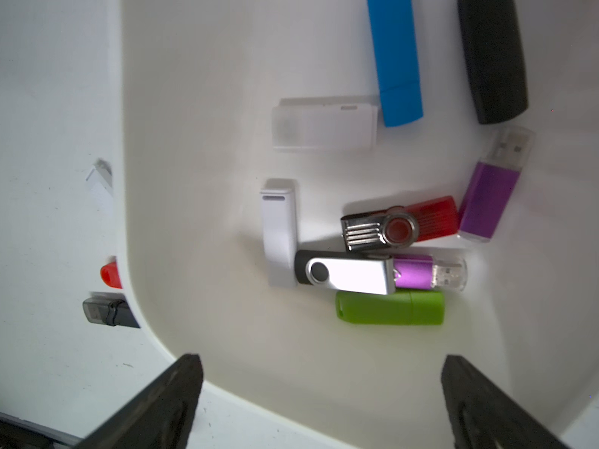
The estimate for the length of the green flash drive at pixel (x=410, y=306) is 57mm.
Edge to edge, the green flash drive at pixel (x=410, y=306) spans 16mm.
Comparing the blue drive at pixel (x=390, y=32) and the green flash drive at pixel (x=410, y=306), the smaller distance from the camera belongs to the blue drive.
